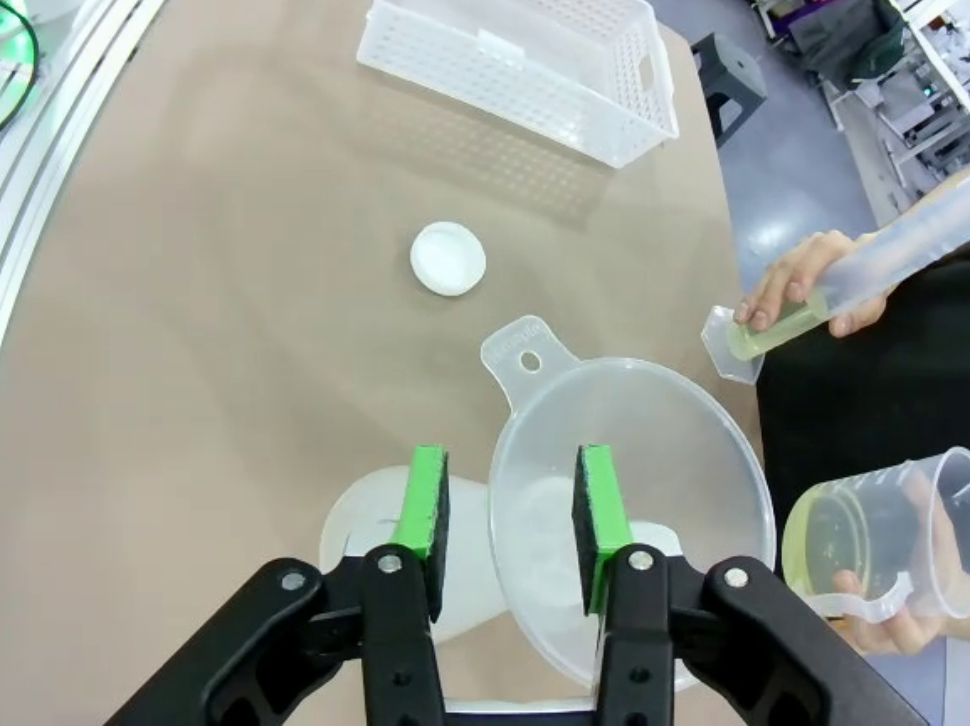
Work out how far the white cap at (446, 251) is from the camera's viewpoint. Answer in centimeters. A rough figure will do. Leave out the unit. 43
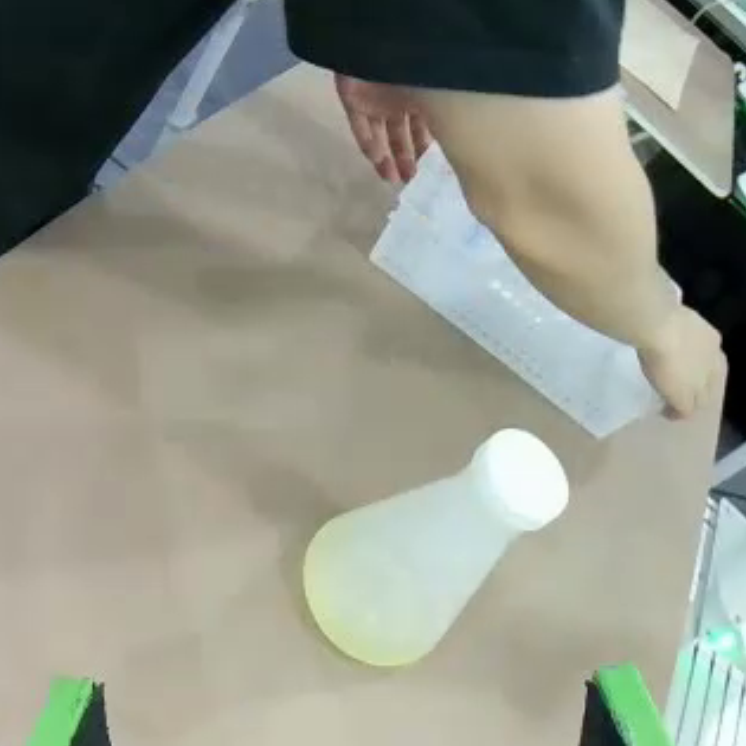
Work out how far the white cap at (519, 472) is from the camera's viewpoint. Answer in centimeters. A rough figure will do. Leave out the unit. 42
